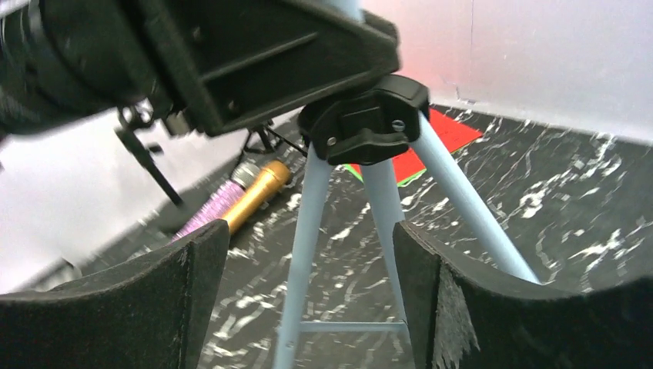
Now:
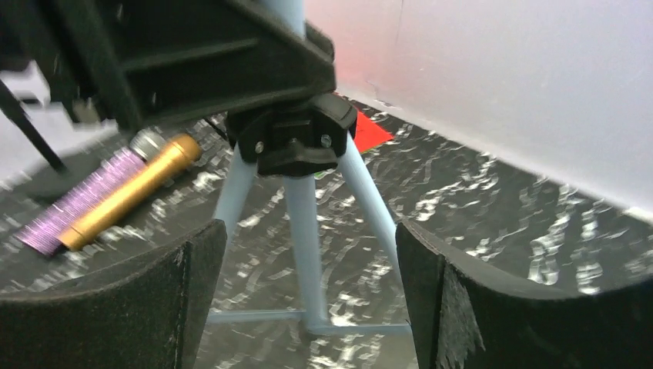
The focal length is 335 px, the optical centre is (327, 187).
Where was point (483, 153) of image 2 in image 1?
[597, 134]
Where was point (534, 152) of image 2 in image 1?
out of view
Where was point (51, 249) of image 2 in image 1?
hidden
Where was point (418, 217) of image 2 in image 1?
[522, 214]
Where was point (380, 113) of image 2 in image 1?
[463, 112]
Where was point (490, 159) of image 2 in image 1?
[607, 140]
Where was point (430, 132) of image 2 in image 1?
[524, 123]
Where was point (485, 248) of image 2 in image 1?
[616, 242]
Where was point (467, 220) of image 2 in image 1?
[587, 211]
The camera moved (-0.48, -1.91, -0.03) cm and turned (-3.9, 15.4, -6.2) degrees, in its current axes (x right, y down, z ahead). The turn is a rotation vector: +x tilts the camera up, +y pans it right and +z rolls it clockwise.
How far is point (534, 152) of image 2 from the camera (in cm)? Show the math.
In image 1: out of view, so can't triangulate
Depth ≈ 53.4 cm
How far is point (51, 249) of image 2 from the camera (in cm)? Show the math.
In image 1: hidden, so can't triangulate
Depth ≈ 43.4 cm
